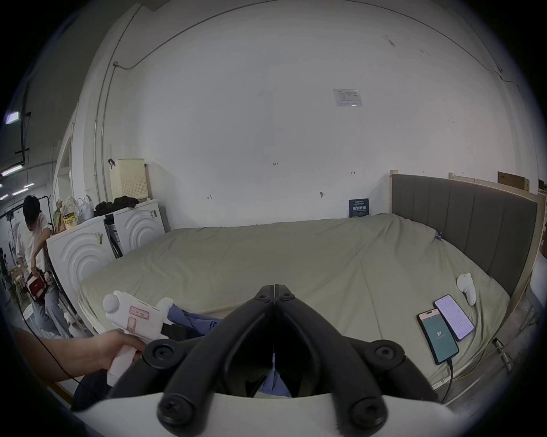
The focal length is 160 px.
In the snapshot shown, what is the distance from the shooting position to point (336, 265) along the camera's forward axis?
577mm

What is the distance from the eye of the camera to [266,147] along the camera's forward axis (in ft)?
3.995

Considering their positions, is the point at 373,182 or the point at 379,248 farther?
the point at 373,182

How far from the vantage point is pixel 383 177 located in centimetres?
111.0

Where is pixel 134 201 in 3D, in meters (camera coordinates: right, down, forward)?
(-1.261, -0.159, 1.112)

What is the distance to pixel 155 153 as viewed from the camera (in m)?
1.396

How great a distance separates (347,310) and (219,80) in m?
1.859

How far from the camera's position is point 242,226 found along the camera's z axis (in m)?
1.260

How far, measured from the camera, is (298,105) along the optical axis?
1.084 meters

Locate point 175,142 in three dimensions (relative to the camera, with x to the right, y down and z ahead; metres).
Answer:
(-0.991, -0.770, 1.326)

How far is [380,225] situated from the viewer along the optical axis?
84.7 centimetres

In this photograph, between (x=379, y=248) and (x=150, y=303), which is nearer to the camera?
(x=150, y=303)

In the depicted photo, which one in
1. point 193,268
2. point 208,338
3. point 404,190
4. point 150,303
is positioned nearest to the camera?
point 208,338

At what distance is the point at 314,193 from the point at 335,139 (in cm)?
46.7

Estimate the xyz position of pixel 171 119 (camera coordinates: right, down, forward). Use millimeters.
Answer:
(-1078, -1049, 1265)

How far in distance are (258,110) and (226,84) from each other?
45.8 centimetres

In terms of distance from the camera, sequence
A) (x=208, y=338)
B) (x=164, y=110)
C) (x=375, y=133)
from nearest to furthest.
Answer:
(x=208, y=338) < (x=375, y=133) < (x=164, y=110)

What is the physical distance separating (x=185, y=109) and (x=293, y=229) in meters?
1.538

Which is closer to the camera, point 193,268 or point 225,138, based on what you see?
point 193,268

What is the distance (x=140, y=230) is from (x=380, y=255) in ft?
5.748

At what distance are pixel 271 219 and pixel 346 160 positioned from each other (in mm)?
783

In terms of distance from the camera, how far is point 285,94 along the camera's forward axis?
1.069 m

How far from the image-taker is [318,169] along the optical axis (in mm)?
1199
